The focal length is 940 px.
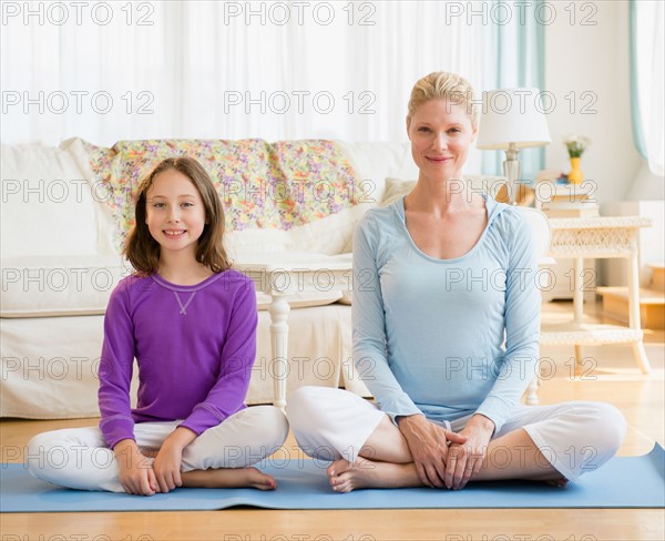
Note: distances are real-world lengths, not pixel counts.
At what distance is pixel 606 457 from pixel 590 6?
4.76 meters

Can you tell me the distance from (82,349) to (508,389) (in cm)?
148

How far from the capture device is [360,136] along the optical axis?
546 centimetres

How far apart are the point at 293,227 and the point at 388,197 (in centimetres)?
38

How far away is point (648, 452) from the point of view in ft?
7.05

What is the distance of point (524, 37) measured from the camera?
229 inches

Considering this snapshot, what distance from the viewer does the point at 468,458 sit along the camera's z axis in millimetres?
1758

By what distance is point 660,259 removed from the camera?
16.7ft

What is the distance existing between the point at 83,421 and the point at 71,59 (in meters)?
2.66

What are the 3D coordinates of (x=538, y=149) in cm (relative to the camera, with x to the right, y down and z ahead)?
(128, -76, 584)

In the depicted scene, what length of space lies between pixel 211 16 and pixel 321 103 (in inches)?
31.1

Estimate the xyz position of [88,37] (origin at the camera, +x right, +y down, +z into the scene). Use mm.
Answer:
(-1277, -1219, 4891)

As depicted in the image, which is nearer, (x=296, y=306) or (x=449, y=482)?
(x=449, y=482)

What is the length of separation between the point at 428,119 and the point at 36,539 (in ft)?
3.48

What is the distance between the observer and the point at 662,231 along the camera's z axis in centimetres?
510

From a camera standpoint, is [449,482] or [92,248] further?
[92,248]

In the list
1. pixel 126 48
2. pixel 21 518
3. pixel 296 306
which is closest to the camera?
pixel 21 518

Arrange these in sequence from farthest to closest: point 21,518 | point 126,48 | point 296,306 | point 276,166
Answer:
1. point 126,48
2. point 276,166
3. point 296,306
4. point 21,518

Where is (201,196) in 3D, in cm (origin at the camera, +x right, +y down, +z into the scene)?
(-28, -16, 200)

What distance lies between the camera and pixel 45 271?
2781 millimetres

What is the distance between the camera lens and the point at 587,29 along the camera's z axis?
5.89 metres

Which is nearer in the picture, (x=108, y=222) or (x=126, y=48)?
(x=108, y=222)

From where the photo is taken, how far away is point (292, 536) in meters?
1.58
